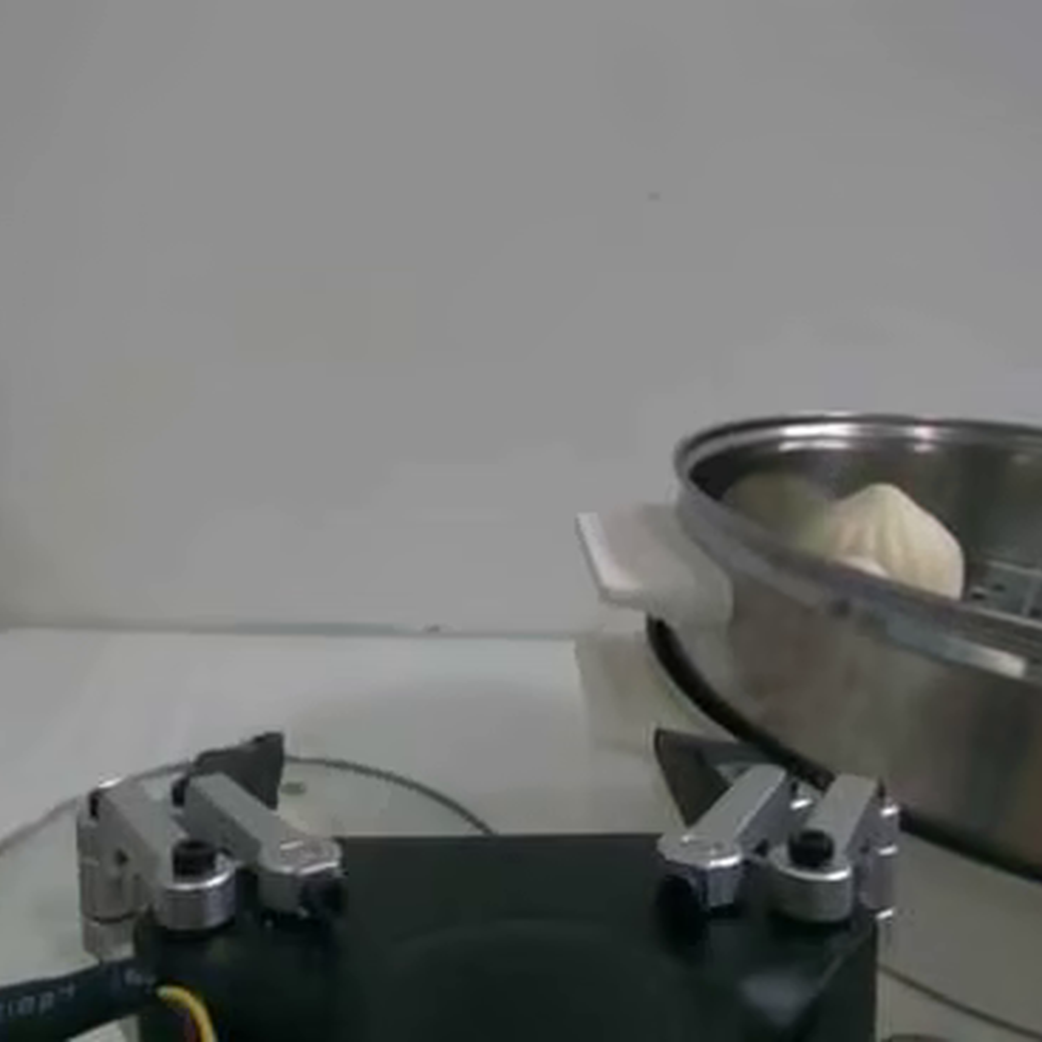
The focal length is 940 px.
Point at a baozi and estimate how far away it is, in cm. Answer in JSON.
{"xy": [893, 533], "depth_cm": 42.0}
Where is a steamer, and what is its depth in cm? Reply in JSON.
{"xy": [924, 680], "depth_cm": 25.9}
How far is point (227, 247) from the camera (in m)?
0.63
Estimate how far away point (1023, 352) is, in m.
0.66
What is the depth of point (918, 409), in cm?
67.4
